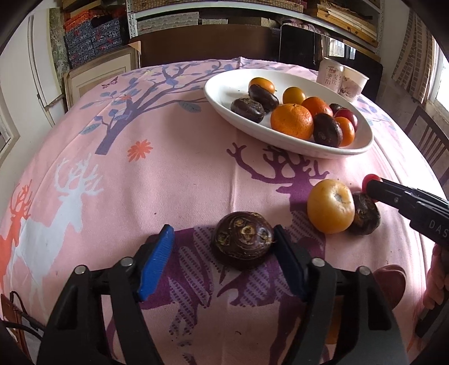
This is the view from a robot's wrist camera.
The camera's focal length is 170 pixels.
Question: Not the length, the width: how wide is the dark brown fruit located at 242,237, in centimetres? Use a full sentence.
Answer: The physical width of the dark brown fruit located at 242,237 comes out to 3.6 cm.

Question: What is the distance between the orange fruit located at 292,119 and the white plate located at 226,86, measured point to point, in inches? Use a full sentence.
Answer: The white plate located at 226,86 lies at a distance from the orange fruit located at 292,119 of about 6.3 in.

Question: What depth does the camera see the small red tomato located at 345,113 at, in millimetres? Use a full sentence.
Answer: The distance from the camera to the small red tomato located at 345,113 is 170 mm.

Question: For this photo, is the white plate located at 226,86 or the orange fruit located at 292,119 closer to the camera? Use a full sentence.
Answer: In this photo, of the white plate located at 226,86 and the orange fruit located at 292,119, the one closer to the camera is the orange fruit.

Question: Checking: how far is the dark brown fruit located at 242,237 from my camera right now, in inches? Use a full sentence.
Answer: The depth of the dark brown fruit located at 242,237 is 3.8 in.

